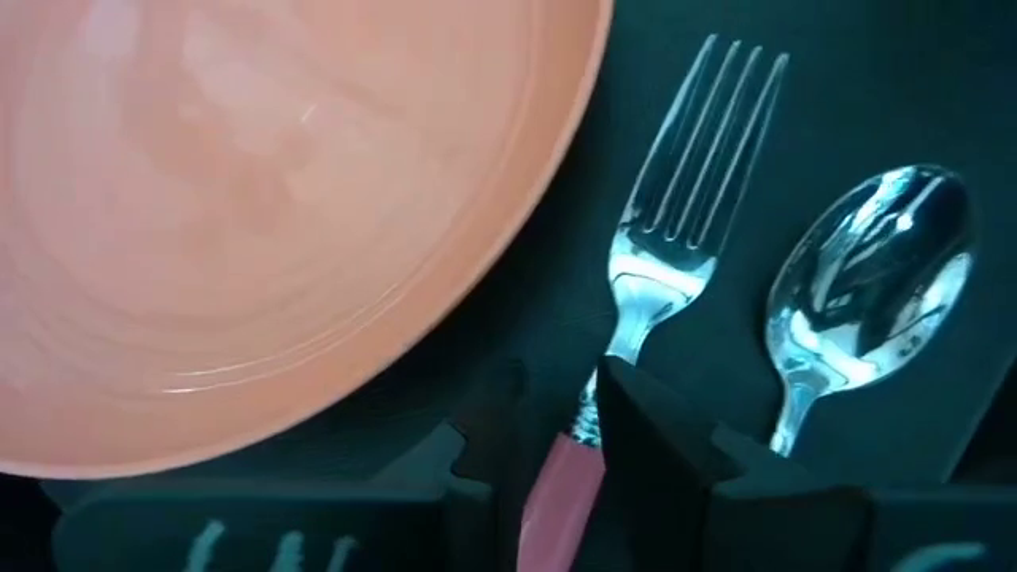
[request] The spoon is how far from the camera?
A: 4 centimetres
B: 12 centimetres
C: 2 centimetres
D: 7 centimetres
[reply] B
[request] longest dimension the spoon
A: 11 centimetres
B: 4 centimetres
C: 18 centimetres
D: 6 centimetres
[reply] D
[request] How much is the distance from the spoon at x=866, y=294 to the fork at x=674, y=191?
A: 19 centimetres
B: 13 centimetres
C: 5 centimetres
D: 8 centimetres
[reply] C
